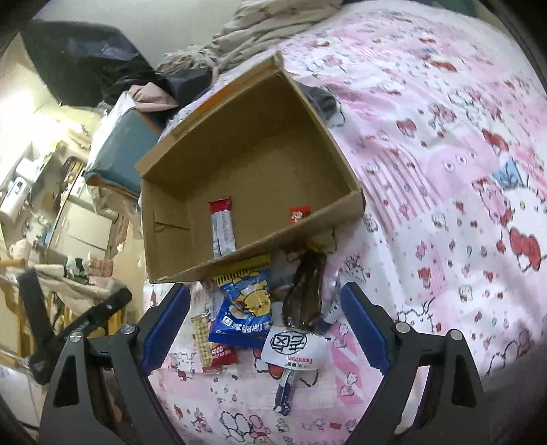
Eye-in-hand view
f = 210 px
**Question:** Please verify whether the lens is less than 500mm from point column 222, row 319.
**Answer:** Yep.

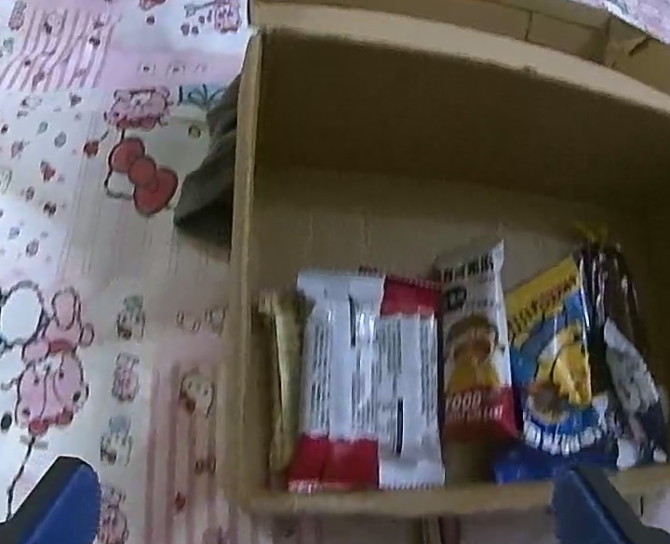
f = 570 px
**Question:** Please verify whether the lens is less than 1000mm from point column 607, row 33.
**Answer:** Yep.

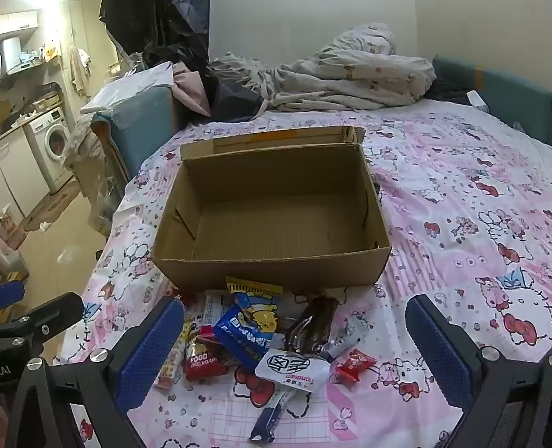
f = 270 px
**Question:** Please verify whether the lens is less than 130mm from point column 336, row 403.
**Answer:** Nope.

